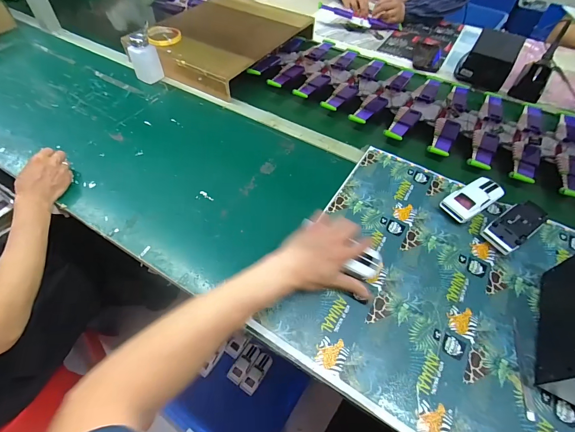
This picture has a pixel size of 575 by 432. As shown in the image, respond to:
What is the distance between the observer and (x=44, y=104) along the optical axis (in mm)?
716

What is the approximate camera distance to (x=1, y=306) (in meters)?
0.41

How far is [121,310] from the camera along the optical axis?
0.95 m

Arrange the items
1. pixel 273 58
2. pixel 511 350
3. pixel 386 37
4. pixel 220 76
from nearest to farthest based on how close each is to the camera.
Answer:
pixel 511 350 < pixel 220 76 < pixel 273 58 < pixel 386 37

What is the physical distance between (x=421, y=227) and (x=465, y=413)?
28.4 cm

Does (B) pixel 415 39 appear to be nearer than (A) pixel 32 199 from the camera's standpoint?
No

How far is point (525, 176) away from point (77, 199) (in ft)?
2.82

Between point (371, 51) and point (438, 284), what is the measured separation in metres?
0.78

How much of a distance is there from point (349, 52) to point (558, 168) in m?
0.60

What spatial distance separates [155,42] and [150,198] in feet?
1.51

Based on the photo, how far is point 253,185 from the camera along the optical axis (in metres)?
0.59

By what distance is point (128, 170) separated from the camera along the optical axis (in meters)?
0.60

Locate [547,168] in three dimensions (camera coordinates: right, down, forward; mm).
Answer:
(571, -104, 662)

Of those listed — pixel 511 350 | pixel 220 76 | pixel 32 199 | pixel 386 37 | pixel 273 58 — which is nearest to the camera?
pixel 511 350

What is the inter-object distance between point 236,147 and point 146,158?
0.19 meters

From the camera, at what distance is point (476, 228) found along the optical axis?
1.804ft

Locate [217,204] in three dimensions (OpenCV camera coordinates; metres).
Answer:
(-0.131, -0.021, 0.562)

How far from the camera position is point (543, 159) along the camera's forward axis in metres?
0.68

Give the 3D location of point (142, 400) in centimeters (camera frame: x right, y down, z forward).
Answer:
(-13.0, 16.5, 27.0)

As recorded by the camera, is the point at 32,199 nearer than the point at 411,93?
Yes

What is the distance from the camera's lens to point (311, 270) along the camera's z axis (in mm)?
424

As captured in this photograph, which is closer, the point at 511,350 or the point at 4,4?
the point at 511,350

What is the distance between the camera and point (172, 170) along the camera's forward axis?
0.60m
